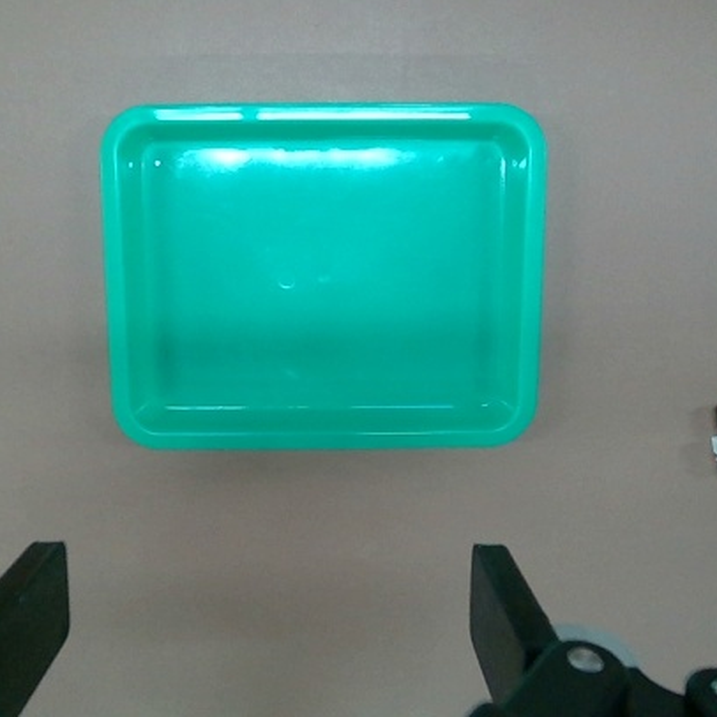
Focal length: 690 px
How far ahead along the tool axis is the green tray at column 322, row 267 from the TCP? Approximately 390 millimeters.
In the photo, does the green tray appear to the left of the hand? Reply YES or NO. NO.
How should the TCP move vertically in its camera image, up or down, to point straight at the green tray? Looks like up.
